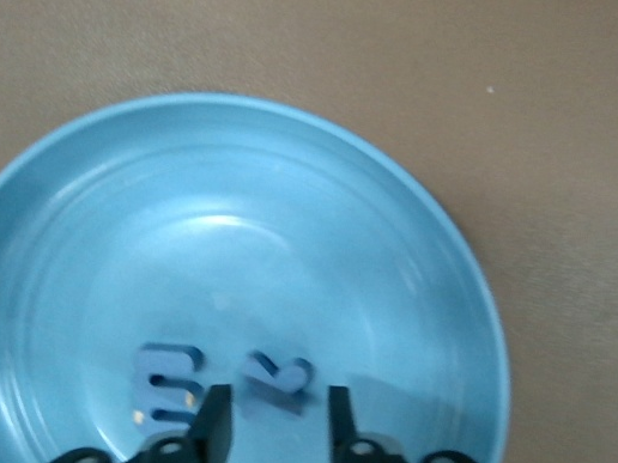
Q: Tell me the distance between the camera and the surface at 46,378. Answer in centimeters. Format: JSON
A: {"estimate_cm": 17.5}
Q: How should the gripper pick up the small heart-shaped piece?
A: Gently pinch it by its sides.
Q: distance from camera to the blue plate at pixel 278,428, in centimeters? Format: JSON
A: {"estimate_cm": 17.5}
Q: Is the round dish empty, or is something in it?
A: It is not empty; it has two small blue pieces in it.
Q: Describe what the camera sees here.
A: A round blue plate sits on a plain brown surface, with two small blue pieces on it, one shaped like a heart and the other like a letter E or M. The dark fingers of a gripper reach in from the bottom edge. The picture is slightly blurry.
